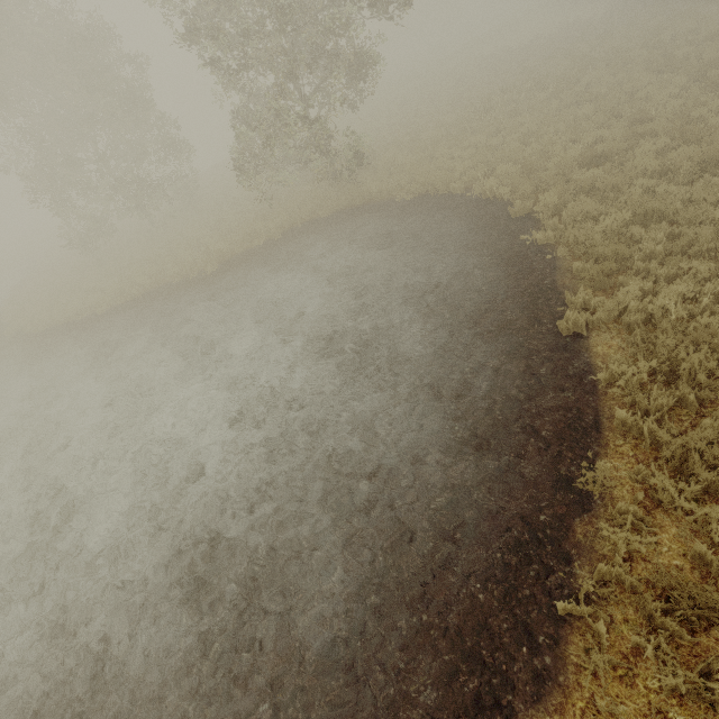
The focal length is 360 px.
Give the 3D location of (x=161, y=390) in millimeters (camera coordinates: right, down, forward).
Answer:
(-5434, 847, 9852)

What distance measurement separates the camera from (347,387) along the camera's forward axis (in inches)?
291

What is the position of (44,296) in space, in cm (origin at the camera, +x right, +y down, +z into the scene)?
(-1809, -364, 2064)

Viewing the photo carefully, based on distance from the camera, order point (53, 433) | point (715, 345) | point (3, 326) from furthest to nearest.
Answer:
1. point (3, 326)
2. point (53, 433)
3. point (715, 345)

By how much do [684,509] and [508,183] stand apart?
9.71 metres

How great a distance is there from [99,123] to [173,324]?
1485cm

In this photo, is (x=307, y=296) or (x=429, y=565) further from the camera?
(x=307, y=296)

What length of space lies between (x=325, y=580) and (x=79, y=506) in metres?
6.17

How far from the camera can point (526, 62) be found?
22.7 m

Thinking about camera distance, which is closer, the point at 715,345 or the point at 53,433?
the point at 715,345

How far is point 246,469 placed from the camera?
675 centimetres

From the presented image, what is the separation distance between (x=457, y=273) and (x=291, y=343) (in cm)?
454

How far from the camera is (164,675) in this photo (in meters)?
4.66

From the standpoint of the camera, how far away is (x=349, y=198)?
48.9ft

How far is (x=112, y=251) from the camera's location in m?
22.7

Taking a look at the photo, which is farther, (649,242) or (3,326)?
(3,326)

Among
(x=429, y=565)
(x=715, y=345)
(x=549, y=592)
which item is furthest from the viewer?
(x=715, y=345)

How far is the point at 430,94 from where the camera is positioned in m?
25.6

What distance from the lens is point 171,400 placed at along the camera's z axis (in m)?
9.33
